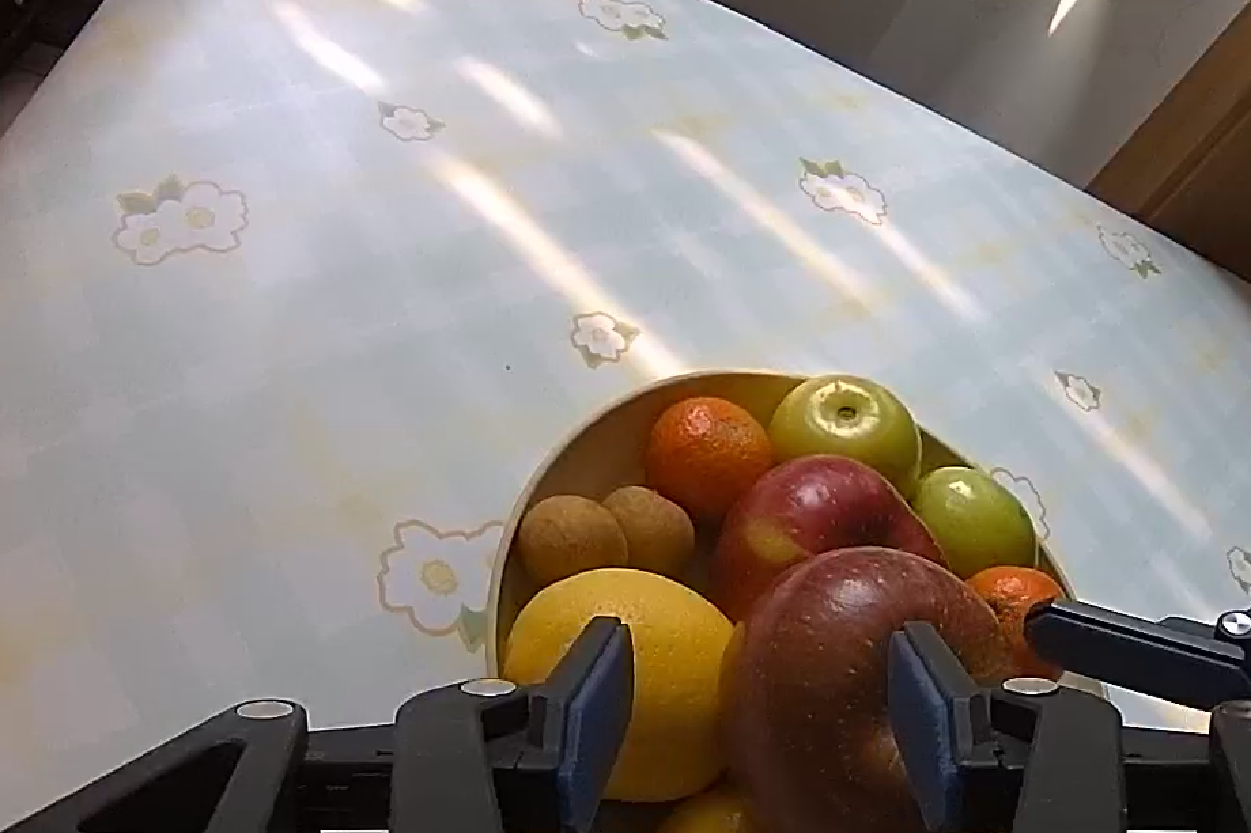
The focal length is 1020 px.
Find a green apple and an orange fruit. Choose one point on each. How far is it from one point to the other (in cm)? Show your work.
Green apple: pixel (830, 417), depth ≈ 29.4 cm
Orange fruit: pixel (709, 447), depth ≈ 27.8 cm
Difference in the image plane ≈ 3.5 cm
Depth difference = 29.4 - 27.8 = 1.6 cm
Total distance = √(difference in the image plane² + depth difference²) = √(3.5² + 1.6²) = 3.8 cm
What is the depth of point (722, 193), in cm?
40.4
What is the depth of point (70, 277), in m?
0.248
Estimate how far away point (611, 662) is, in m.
0.124
